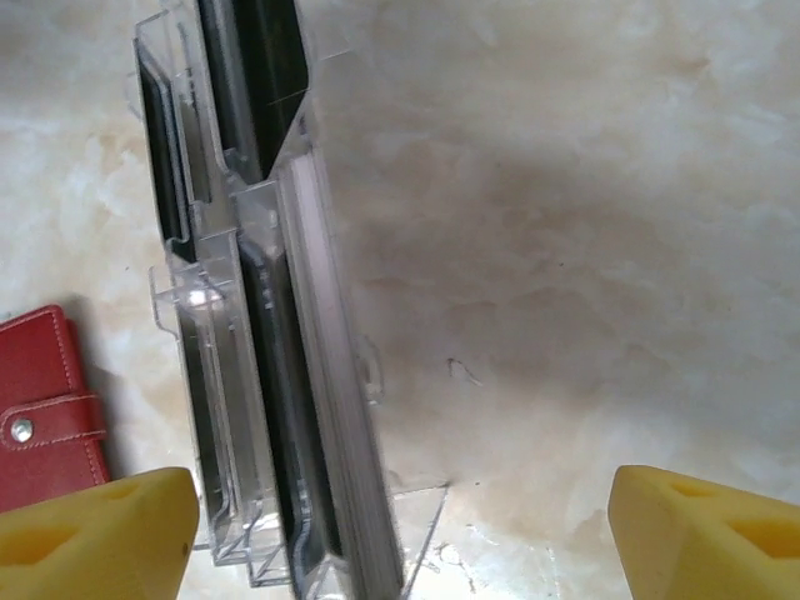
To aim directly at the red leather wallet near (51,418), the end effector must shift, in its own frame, down.
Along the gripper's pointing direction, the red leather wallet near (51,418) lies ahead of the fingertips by 108 millimetres.
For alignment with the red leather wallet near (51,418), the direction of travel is left.
